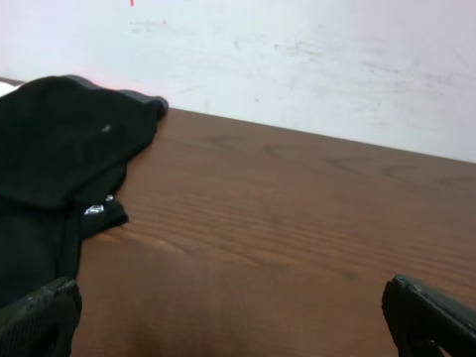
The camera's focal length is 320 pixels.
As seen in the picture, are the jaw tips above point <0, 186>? no
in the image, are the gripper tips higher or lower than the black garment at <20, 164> lower
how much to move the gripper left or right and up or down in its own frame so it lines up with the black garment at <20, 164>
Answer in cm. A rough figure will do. left 23 centimetres; down 6 centimetres
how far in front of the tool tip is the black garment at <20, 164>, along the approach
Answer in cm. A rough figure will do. 24 centimetres
